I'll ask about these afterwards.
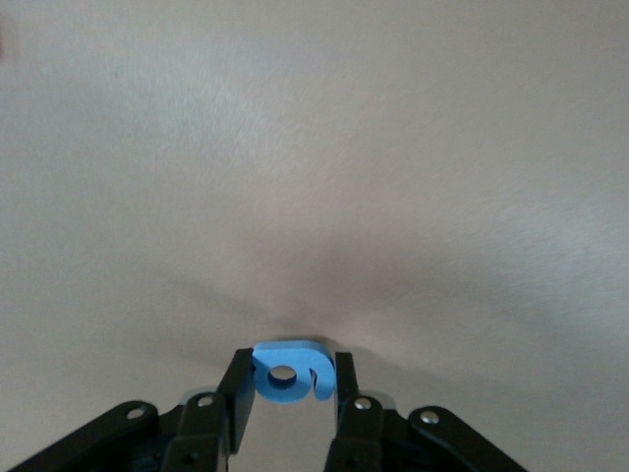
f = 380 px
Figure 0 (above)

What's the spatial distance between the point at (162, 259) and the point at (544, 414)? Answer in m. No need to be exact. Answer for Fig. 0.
0.18 metres.
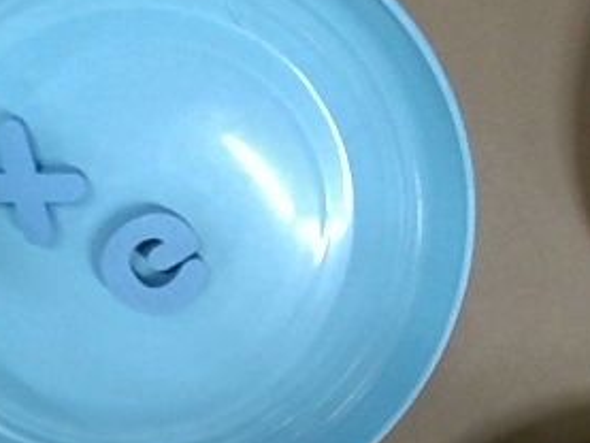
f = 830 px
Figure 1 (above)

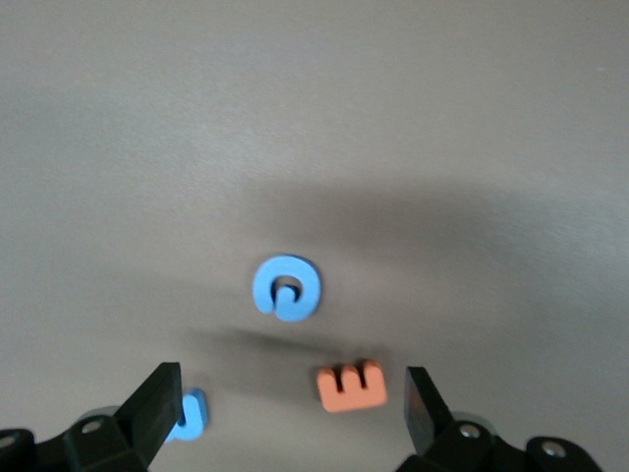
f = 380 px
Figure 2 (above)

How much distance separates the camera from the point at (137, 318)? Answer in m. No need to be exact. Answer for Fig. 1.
0.26 metres.
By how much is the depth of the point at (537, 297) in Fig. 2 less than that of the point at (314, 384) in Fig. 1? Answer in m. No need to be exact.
0.10 metres.
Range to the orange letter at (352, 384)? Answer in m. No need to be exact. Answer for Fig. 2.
0.19 metres.
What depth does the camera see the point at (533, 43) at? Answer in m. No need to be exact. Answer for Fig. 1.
0.28 metres.
